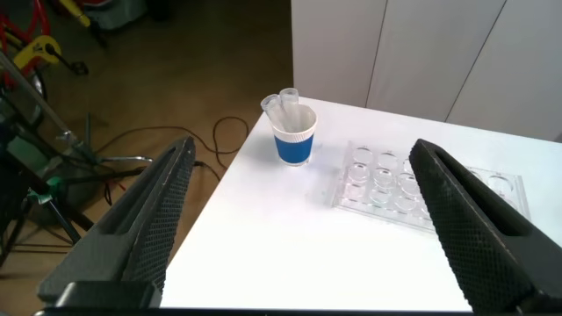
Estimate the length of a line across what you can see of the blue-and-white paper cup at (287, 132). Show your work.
True size ≈ 6.7 cm
Opposite edges: (273, 130), (313, 138)
Apparent size = √((313 − 273)² + (138 − 130)²) = 41 px
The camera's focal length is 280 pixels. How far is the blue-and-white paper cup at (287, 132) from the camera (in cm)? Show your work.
Distance from the camera = focal length × true size / apparent size = 280 × 6.7 / 41 = 45.8 cm
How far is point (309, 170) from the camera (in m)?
0.510
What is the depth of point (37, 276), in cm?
118.4
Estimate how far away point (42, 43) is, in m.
1.957
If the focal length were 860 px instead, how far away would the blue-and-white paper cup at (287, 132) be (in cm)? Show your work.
Distance from the camera = focal length × true size / apparent size = 860 × 6.7 / 41 = 140.5 cm
